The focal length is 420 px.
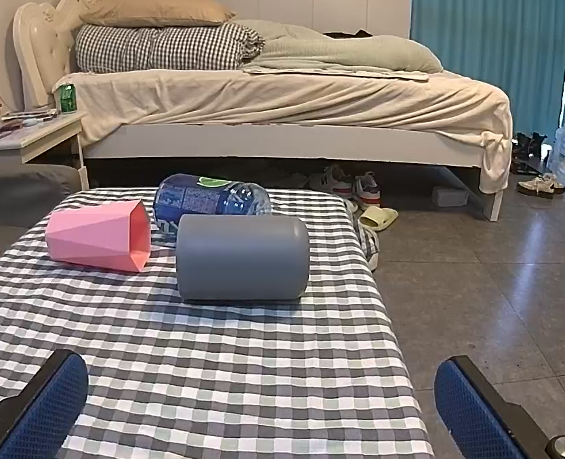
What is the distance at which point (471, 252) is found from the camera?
4.952 ft

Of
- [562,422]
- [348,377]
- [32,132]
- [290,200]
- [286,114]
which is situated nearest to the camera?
[348,377]

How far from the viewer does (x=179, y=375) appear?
0.264m

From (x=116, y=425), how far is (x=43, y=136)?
1.289 metres

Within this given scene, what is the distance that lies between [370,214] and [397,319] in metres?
0.610

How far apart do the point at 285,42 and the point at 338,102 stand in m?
0.692

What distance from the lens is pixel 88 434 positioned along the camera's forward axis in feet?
0.684

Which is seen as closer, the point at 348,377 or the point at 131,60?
the point at 348,377

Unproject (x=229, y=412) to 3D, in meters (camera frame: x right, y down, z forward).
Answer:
(-0.031, 0.112, 0.236)

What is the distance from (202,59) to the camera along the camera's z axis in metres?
1.641

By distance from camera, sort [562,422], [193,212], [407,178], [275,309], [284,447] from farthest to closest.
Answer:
[407,178], [562,422], [193,212], [275,309], [284,447]

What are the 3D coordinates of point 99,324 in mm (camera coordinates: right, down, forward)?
(-146, 76, 306)

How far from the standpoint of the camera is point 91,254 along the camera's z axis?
1.183 ft

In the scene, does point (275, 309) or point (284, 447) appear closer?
point (284, 447)

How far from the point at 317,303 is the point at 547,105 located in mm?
3731

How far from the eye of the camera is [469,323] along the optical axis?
1.120 m

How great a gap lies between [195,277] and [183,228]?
3.9cm

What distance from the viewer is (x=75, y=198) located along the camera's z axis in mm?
542

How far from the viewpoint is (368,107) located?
5.134 feet

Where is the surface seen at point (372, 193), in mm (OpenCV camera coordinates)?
(392, -157, 1779)

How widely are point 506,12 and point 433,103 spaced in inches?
83.42

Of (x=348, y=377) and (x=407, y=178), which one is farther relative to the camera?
(x=407, y=178)

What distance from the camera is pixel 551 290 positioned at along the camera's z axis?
4.131 ft
